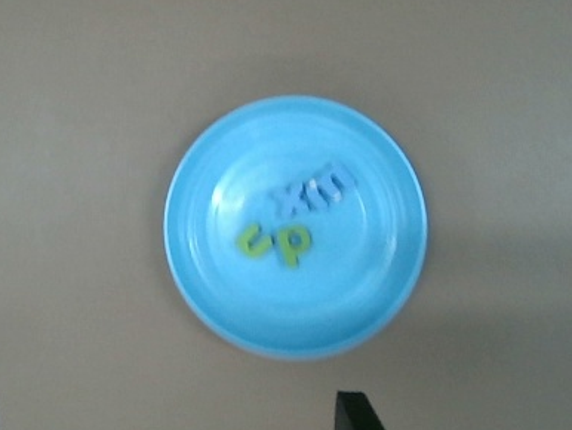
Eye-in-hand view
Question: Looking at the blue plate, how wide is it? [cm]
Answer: 19.9 centimeters

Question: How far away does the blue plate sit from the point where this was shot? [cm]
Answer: 45.7 centimeters

